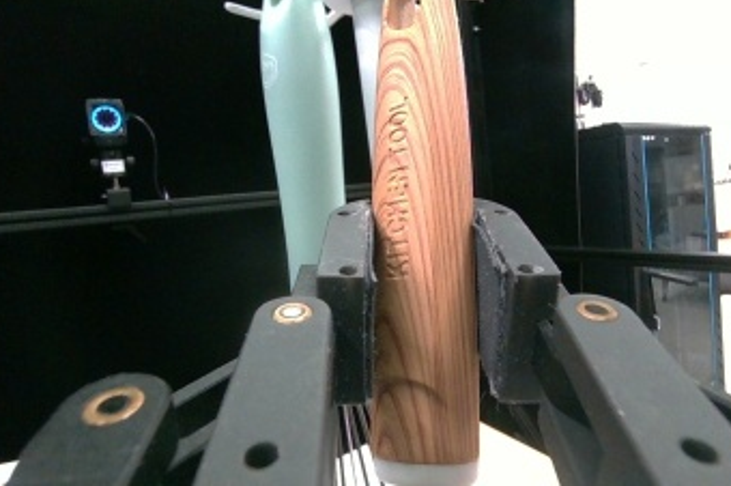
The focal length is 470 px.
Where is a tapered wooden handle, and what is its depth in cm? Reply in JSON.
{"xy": [426, 362], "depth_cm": 8.9}
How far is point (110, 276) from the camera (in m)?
1.06
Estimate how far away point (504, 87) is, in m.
1.41
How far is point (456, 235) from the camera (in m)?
0.10
